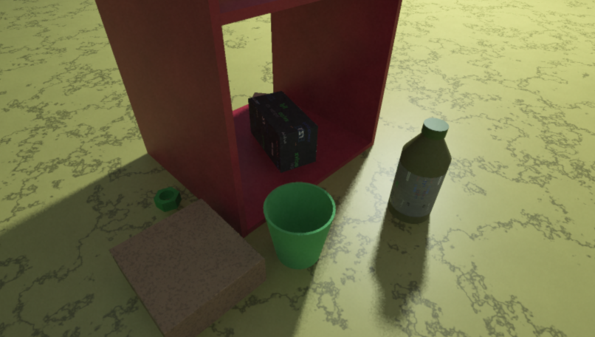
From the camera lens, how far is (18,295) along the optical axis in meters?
0.39

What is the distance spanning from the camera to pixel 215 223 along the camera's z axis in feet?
1.38

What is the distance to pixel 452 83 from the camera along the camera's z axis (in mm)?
833

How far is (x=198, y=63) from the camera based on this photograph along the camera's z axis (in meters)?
0.32

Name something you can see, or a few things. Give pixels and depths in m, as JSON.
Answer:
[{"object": "bottle", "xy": [420, 173], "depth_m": 0.424}, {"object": "box", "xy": [283, 131], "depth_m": 0.513}, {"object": "cup", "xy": [299, 217], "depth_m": 0.449}]

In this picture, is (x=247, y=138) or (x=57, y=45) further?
(x=57, y=45)

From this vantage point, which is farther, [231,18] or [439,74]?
[439,74]

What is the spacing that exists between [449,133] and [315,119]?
0.27 m

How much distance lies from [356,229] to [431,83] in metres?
0.53

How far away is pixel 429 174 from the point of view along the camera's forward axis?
422 millimetres

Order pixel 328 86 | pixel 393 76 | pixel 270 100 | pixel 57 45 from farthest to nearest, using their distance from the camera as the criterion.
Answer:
pixel 57 45, pixel 393 76, pixel 328 86, pixel 270 100

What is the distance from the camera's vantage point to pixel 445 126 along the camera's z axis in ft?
1.33

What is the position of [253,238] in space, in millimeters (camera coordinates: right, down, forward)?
(-60, 96, 459)

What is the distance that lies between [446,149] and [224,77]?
28.3 centimetres

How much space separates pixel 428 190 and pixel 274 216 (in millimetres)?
205

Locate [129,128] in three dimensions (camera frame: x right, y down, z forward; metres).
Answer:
(-0.328, -0.078, 0.660)

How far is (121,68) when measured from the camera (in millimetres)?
489

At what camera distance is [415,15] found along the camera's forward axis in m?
1.28
